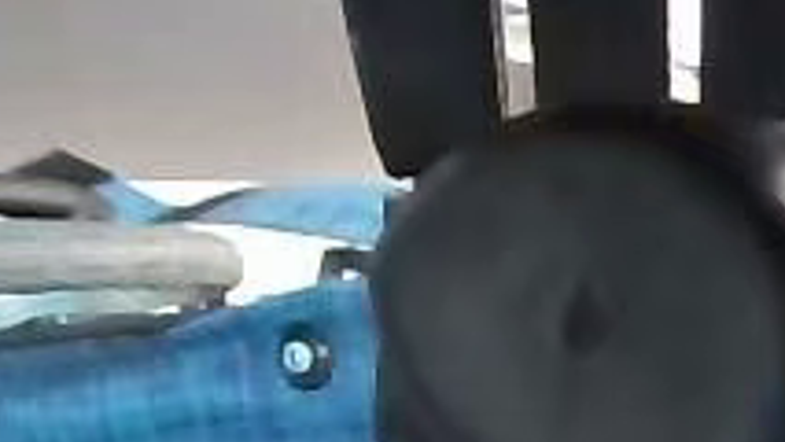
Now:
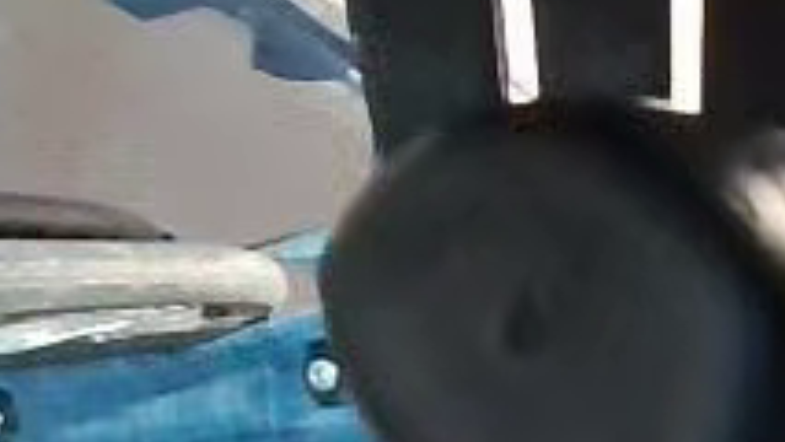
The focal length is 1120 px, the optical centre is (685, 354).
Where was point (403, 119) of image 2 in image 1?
on the gripper
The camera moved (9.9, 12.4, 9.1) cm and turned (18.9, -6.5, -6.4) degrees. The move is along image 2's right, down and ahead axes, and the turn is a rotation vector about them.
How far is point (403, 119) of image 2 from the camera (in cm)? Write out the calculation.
Match in image 1: it moves with the camera, so can't triangulate
Estimated depth ≈ 11.2 cm
